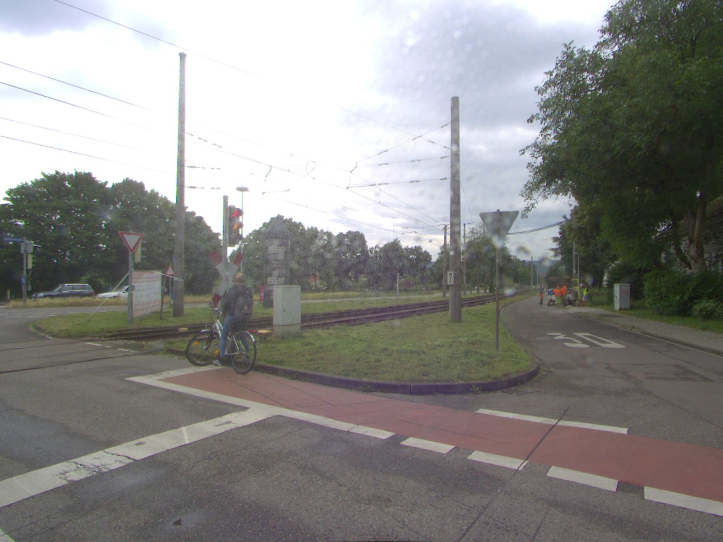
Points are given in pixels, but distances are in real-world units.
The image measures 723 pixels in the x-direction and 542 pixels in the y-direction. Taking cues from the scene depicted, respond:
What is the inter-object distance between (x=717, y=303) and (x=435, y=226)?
58.2 ft

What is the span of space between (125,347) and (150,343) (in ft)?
2.48

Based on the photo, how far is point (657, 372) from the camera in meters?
8.06

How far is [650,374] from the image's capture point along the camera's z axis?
787cm

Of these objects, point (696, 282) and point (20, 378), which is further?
point (696, 282)

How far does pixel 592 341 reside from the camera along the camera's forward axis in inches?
506

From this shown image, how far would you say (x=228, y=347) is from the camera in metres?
8.05

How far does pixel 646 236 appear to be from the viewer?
21.4 metres

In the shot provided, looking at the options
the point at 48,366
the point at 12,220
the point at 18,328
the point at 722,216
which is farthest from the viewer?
the point at 12,220

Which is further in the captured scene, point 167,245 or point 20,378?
point 167,245

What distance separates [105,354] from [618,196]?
89.7 feet

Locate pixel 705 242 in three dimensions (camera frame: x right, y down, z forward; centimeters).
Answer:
(1625, -130, 2023)

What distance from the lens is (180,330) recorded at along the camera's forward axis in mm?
16113

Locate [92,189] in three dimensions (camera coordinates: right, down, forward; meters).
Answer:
(-30.55, -8.83, 52.19)

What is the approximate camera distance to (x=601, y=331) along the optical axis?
1590 cm

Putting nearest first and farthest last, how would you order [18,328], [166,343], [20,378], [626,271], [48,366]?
1. [20,378]
2. [48,366]
3. [166,343]
4. [18,328]
5. [626,271]

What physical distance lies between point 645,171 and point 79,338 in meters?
21.9

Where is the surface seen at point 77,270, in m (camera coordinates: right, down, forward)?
(-33.56, -0.04, 54.13)

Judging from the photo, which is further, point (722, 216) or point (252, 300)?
point (722, 216)

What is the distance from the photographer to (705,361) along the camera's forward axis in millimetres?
9159

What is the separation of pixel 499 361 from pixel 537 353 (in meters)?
2.78

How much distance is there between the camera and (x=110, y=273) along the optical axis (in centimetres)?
5185

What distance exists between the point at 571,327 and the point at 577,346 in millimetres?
6397
